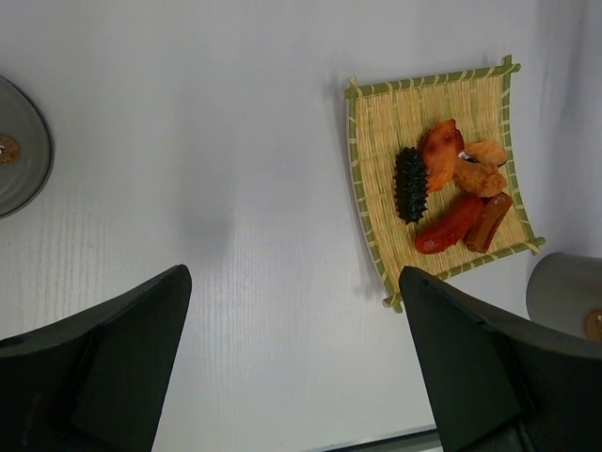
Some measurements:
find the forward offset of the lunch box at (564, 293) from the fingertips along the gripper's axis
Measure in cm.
About 13.3 centimetres.
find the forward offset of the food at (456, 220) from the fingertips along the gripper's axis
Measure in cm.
About 16.7 centimetres.
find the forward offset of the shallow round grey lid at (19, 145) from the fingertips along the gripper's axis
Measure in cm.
About 11.6 centimetres.
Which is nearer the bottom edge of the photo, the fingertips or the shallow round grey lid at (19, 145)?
The fingertips.
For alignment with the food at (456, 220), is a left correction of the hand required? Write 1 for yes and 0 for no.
0
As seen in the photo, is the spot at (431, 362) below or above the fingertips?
Below.
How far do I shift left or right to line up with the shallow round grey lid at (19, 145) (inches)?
Left 7.4 inches.
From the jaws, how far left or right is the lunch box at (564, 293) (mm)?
Right 300 millimetres.
